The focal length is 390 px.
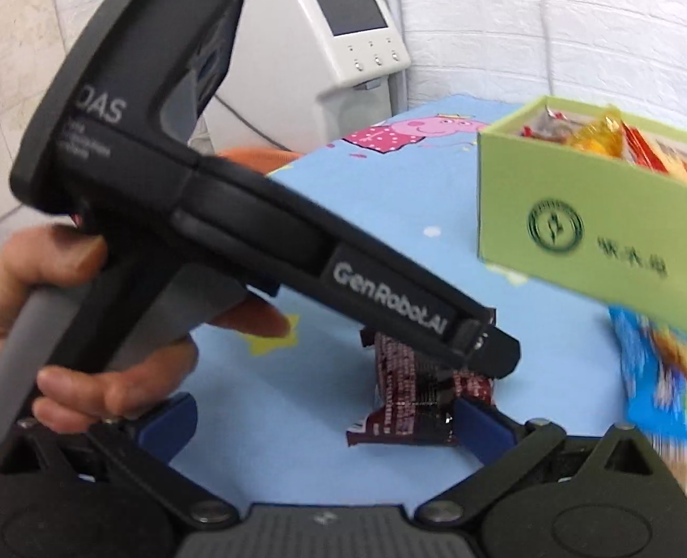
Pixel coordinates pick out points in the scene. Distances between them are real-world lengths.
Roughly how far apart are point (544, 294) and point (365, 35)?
1.953ft

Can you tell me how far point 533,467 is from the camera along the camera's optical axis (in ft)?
0.22

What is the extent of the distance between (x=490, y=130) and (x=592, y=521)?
8.18 inches

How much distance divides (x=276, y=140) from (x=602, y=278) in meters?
0.69

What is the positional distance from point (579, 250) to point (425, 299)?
0.16m

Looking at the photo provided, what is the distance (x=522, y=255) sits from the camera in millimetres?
230

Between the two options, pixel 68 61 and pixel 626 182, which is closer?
pixel 68 61

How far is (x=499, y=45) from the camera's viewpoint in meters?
0.58

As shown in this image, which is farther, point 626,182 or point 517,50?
point 517,50

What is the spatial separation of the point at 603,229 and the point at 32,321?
0.869 feet

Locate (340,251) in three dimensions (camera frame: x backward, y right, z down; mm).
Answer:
(-83, -1, -6)

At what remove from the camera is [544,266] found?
8.75 inches

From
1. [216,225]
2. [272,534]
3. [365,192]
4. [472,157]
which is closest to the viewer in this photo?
[272,534]

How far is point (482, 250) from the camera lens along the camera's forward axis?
0.25 meters

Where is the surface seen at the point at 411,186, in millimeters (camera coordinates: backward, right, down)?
(-365, 65, -89)

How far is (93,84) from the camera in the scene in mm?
70

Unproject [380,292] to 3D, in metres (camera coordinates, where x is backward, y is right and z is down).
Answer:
(-0.089, 0.008, 0.003)

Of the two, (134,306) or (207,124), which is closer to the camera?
(134,306)

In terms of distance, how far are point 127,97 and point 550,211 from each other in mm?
212

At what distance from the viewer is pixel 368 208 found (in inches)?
13.31

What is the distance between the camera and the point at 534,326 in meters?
0.20

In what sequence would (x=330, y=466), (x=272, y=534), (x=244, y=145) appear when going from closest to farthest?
(x=272, y=534) → (x=330, y=466) → (x=244, y=145)

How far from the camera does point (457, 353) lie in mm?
101
